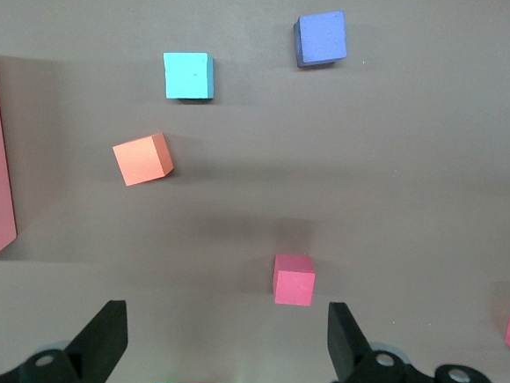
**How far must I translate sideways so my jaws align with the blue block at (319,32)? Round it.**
right: 10 cm

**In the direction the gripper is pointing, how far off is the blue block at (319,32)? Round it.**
30 cm

